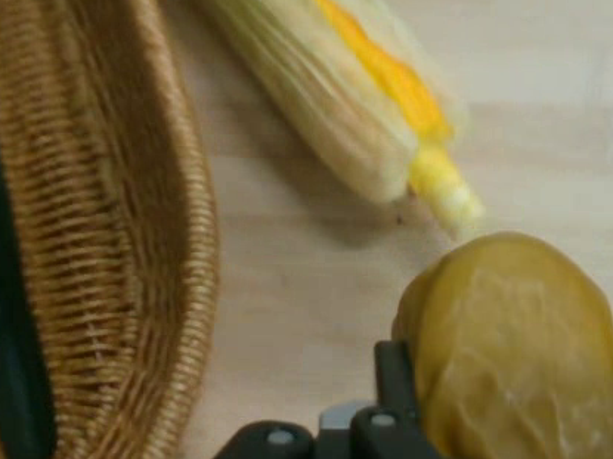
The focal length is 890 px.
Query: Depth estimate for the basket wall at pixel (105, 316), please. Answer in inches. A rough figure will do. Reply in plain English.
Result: Close to 13 inches.
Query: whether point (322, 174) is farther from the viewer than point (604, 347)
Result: Yes
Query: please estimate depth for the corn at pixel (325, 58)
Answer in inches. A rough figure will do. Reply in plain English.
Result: The corn at pixel (325, 58) sits about 12 inches away.
